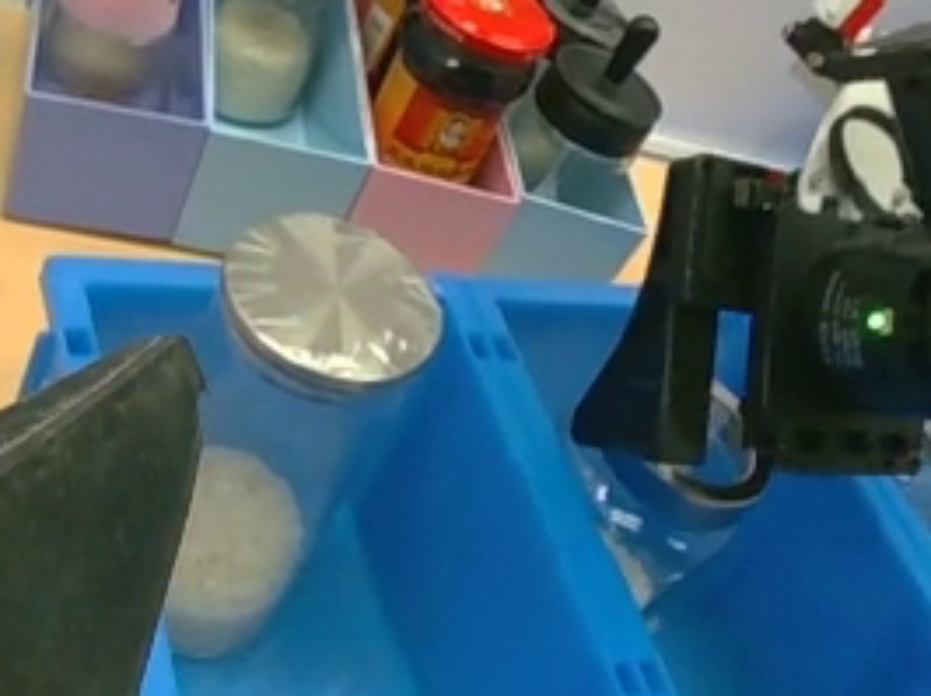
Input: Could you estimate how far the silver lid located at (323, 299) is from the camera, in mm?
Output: Estimated at 405 mm.
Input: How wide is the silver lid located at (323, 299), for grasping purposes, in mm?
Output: 67 mm, roughly.
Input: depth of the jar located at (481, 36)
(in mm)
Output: 604 mm.
